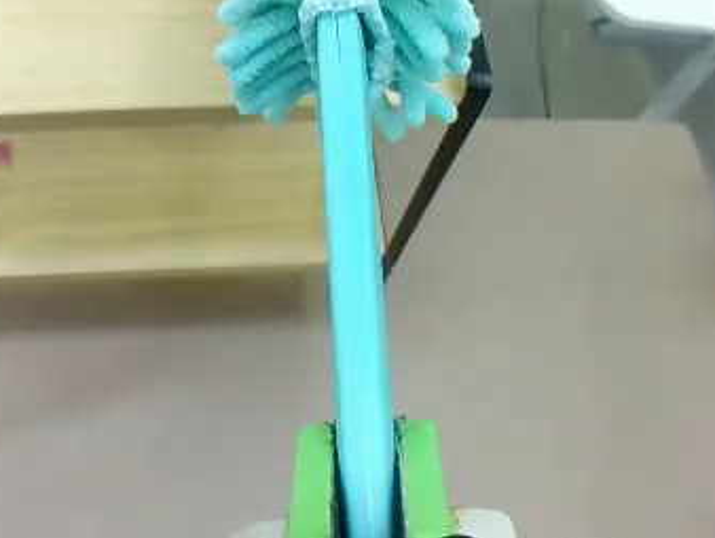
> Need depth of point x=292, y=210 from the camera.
48.5 cm.
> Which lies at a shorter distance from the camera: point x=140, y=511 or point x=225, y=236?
Point x=225, y=236.
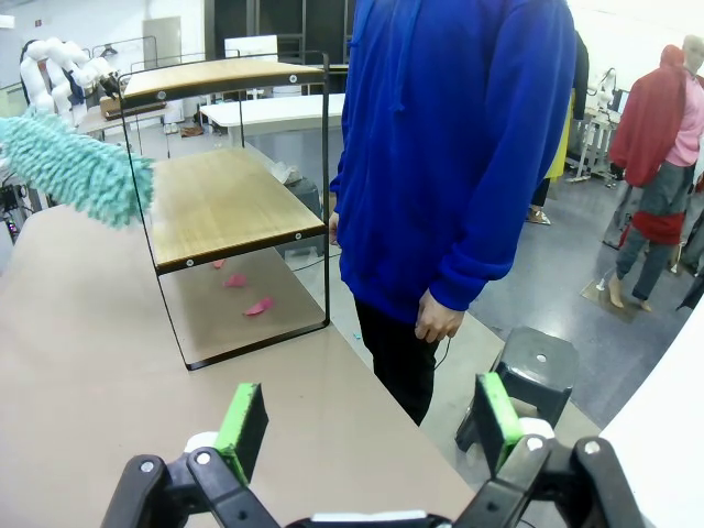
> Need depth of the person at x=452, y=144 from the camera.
53.4 cm.
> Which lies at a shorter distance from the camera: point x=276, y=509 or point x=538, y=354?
Point x=276, y=509.
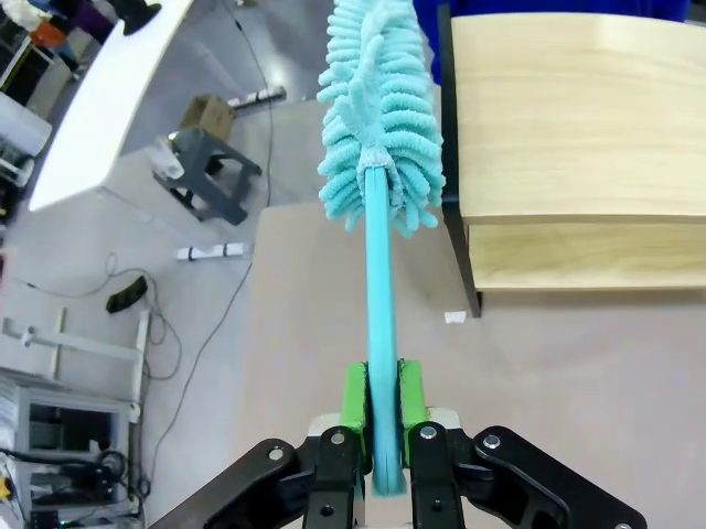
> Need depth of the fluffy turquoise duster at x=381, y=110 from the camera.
17.8 cm.
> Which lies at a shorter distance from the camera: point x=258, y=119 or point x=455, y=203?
Point x=455, y=203.
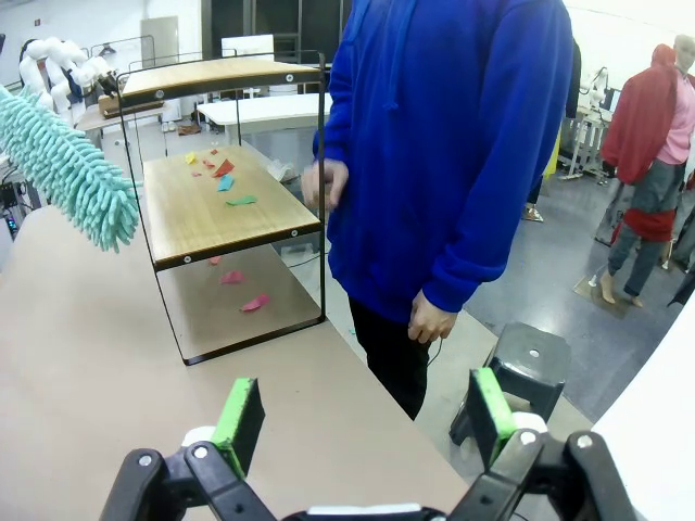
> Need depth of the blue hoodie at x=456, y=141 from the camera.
51.0 cm.
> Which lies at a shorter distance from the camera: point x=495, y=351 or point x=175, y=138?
Point x=495, y=351.
